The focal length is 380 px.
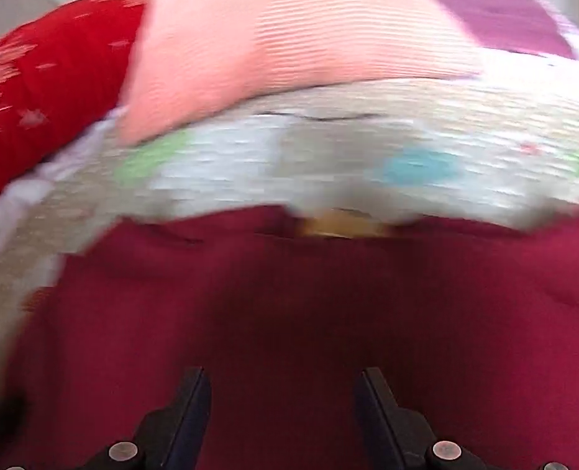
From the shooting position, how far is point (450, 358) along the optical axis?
13.8 cm

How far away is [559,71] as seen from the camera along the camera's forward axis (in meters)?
0.38

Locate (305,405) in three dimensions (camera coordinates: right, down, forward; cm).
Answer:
(0.7, 6.6, 13.8)

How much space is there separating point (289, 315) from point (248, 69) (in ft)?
0.93

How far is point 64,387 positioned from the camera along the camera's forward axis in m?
0.15

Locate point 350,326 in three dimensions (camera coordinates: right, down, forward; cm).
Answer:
(2.6, 3.9, 16.1)

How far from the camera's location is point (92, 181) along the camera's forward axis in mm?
373

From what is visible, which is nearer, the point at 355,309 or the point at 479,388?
the point at 479,388

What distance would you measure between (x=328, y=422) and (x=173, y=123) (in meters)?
0.34

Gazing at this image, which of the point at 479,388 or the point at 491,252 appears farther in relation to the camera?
the point at 491,252

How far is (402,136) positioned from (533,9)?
0.54 meters

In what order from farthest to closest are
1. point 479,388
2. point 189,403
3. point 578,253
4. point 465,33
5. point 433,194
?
point 465,33, point 433,194, point 578,253, point 479,388, point 189,403

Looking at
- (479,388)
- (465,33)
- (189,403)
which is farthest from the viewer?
(465,33)

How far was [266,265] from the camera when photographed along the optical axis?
198mm

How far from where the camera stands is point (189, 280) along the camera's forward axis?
201mm

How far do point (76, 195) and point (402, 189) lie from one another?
0.32 metres

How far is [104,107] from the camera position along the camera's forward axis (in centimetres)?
50.8

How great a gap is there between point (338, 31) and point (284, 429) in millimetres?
359

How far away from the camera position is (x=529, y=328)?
0.14 m

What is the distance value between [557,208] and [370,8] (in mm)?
270

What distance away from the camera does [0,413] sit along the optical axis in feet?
0.48

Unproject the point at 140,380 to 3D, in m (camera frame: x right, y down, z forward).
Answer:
(-0.067, 0.064, 0.153)
